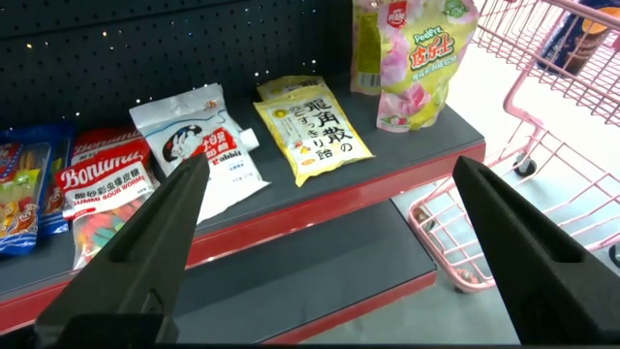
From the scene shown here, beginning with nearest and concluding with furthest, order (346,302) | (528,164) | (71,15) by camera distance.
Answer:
(71,15), (346,302), (528,164)

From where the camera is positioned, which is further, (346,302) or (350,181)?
(346,302)

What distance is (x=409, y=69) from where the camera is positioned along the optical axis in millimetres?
472

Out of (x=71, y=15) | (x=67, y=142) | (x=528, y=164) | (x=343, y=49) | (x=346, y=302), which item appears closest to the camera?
(x=71, y=15)

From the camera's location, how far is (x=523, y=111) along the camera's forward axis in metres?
0.88

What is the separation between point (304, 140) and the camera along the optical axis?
1.607ft

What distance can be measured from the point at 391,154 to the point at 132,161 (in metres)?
0.38

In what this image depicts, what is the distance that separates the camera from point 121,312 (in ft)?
0.21

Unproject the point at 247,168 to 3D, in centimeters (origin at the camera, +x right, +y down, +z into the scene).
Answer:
(-8.8, -1.9, 45.4)

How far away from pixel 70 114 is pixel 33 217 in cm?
20.2

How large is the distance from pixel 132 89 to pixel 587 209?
1.37m

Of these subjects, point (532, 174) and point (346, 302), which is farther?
point (532, 174)

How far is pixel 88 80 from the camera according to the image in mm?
496

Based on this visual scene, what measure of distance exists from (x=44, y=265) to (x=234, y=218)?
23.1 cm

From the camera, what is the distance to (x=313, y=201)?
0.46 metres

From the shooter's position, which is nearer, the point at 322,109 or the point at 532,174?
the point at 322,109

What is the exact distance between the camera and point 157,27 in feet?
1.59

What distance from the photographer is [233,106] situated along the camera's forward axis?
0.58 meters

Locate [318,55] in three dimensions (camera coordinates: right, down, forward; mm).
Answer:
(17, -247, 624)

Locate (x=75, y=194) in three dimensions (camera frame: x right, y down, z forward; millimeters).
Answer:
(-304, 16, 411)

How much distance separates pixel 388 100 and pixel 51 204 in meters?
0.51

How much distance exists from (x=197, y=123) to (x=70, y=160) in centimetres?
21.0

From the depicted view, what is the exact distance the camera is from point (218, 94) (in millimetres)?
517
